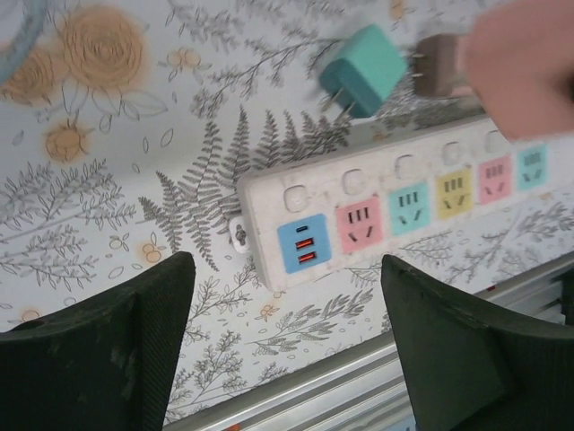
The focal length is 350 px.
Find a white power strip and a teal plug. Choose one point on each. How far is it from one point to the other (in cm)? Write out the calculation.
White power strip: pixel (404, 202), depth ≈ 25.2 cm
Teal plug: pixel (362, 70), depth ≈ 22.2 cm
Gap across the image ≈ 9.0 cm
Depth gap = 25.2 - 22.2 = 3.0 cm
Total distance = √(gap across the image² + depth gap²) = √(9.0² + 3.0²) = 9.5 cm
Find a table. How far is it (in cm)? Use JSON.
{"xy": [108, 225], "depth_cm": 21.6}
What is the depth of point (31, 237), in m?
0.203
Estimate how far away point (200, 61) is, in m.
0.214
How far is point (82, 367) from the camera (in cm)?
7.0
